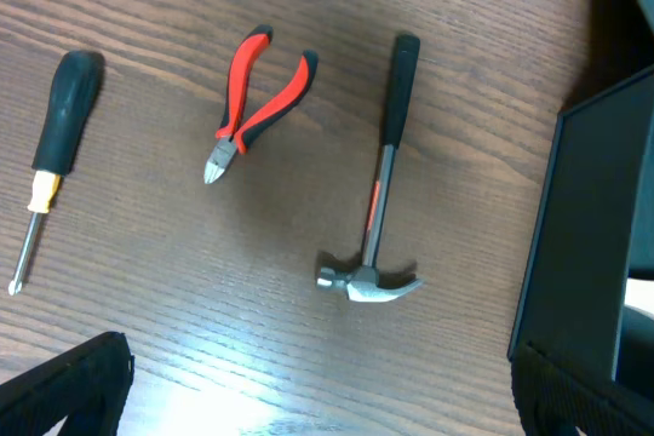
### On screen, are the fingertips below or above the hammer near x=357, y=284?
below

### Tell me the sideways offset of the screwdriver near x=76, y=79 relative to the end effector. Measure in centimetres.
14.8 to the left

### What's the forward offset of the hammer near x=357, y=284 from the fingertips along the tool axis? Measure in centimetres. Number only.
13.1

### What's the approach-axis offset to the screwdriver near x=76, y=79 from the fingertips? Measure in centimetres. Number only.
17.5

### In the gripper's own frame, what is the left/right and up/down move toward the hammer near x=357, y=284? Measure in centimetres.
2.2 to the right, 7.2 down

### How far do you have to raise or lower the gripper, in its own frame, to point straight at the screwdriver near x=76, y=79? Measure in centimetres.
4.4 up

